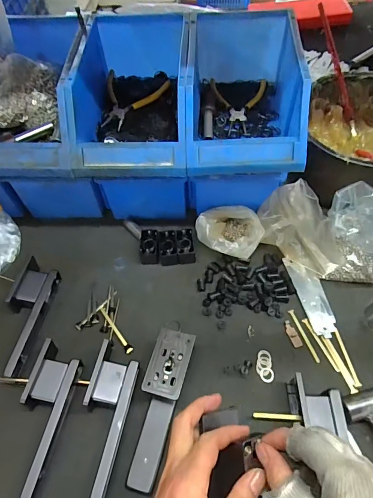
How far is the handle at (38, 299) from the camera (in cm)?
53.5
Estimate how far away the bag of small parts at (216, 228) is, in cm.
58.3
